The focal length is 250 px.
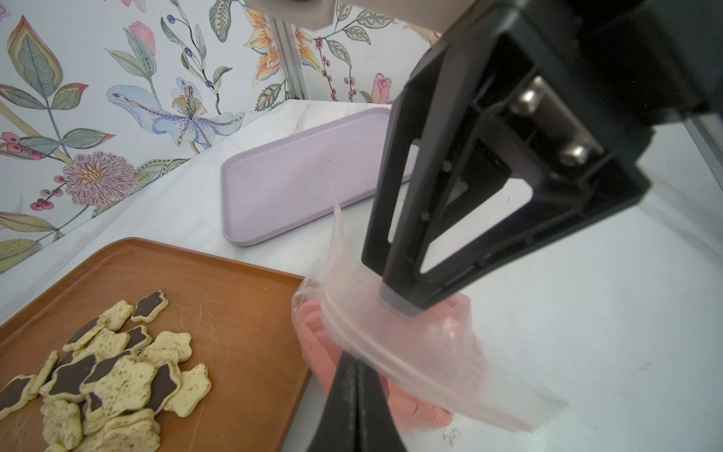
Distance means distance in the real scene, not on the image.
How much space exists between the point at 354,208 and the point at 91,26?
46.3 centimetres

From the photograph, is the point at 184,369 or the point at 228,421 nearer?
the point at 228,421

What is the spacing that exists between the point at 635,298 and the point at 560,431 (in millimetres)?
115

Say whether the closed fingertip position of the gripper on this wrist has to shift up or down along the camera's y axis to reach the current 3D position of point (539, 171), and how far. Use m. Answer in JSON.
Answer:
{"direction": "up", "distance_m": 0.063}

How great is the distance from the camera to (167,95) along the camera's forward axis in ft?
1.519

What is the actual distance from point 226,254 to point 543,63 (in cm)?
30.0

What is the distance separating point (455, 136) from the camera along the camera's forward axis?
2.55 inches

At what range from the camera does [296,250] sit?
0.881ft

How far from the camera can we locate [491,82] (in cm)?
6.1

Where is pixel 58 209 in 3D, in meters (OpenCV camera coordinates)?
(-0.446, -0.014, 0.376)

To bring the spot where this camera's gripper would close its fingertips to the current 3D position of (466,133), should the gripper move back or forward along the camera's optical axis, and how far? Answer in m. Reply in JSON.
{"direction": "back", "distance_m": 0.032}

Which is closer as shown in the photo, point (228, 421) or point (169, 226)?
point (228, 421)

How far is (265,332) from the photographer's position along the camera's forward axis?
0.207 m

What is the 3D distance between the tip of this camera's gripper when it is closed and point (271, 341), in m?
0.131

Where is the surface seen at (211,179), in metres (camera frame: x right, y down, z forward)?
(-0.235, -0.061, 0.408)

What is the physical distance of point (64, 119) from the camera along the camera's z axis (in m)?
0.363

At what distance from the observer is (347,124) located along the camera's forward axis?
18.37 inches

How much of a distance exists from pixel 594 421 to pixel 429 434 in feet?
0.303

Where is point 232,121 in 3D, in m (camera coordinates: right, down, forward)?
(-0.287, -0.212, 0.583)

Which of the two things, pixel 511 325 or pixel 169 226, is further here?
pixel 169 226

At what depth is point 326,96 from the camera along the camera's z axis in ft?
2.269

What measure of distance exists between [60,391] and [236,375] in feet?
0.349

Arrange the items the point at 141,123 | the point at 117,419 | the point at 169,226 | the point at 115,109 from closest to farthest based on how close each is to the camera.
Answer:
1. the point at 117,419
2. the point at 169,226
3. the point at 115,109
4. the point at 141,123

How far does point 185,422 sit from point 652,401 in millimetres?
287

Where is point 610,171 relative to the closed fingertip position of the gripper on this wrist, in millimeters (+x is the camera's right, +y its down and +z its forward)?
(64, -62, -31)

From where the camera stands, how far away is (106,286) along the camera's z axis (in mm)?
268

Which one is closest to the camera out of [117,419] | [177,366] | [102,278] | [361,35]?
[117,419]
